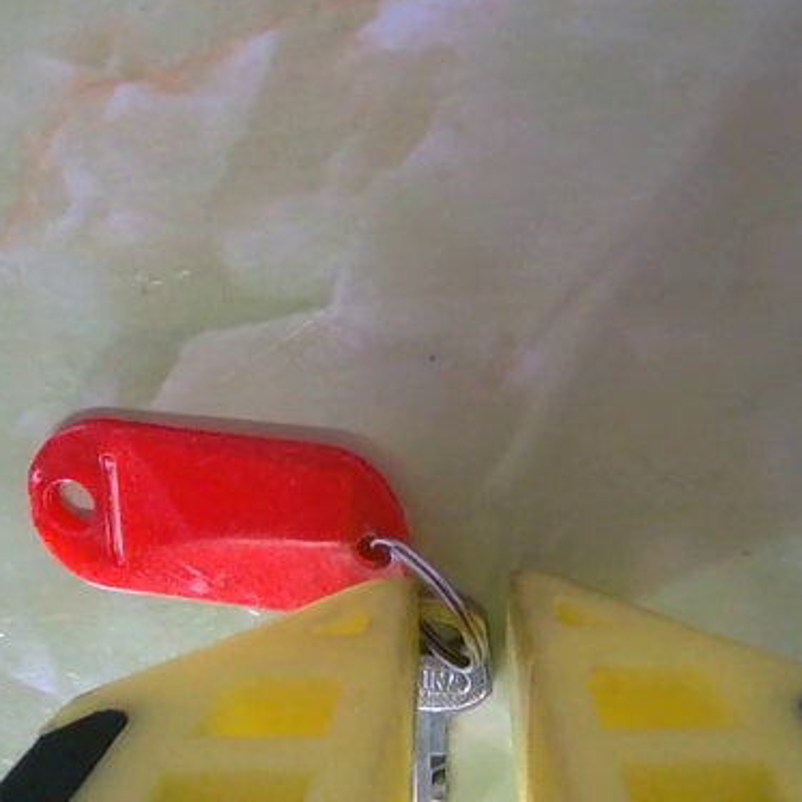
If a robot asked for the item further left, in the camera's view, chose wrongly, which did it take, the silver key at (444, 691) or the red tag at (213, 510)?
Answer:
The silver key.
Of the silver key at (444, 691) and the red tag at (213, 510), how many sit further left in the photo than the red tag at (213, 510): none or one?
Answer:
None.
